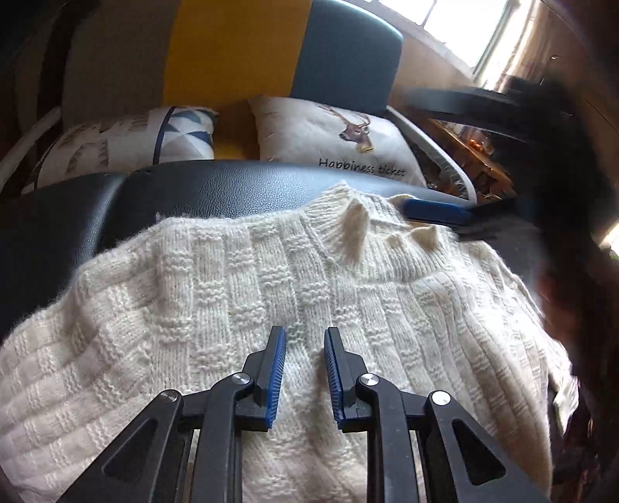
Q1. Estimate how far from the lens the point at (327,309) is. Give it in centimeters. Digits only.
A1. 14.3

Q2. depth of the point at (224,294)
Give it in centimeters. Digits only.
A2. 12.7

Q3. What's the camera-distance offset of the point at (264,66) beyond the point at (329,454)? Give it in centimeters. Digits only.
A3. 39.1

